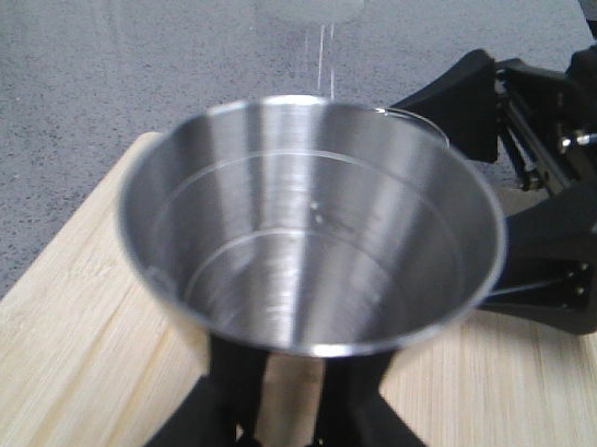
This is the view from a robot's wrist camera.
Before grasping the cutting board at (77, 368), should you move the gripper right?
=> nope
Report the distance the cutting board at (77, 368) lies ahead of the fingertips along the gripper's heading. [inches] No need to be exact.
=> 3 in
